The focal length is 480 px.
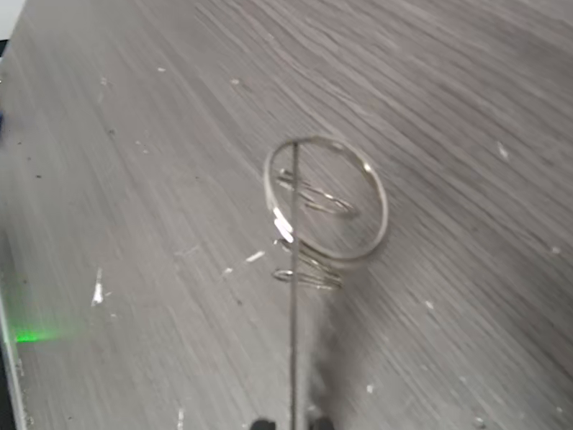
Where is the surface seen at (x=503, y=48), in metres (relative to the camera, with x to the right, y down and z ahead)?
(0.069, -0.050, 0.149)

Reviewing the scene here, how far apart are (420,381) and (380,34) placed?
0.115 meters

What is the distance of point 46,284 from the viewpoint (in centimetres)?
33.4

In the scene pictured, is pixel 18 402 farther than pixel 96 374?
Yes

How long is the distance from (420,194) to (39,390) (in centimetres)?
27.5

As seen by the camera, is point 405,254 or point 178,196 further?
point 178,196

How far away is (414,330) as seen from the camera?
0.522 ft

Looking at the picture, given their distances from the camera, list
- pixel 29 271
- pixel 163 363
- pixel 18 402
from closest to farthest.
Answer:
pixel 163 363 < pixel 18 402 < pixel 29 271

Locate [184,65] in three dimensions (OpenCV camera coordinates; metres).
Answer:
(-0.057, -0.078, 0.262)

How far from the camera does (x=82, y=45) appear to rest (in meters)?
0.353

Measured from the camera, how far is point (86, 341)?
28.9 centimetres

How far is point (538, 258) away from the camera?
0.450ft

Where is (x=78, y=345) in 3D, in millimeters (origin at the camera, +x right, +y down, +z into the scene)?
(-122, 70, 294)

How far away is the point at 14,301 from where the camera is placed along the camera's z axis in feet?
1.190

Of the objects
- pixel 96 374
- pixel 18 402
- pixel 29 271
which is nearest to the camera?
pixel 96 374

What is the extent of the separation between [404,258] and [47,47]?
0.364m

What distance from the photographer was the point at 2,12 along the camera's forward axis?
1.703ft

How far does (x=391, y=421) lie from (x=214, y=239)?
0.351ft

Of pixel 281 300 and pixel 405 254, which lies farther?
pixel 281 300

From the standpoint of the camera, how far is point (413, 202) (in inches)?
6.45

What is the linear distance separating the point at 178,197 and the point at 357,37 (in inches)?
4.67

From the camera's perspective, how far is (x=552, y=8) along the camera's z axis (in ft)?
0.462

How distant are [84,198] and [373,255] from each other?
0.217 meters
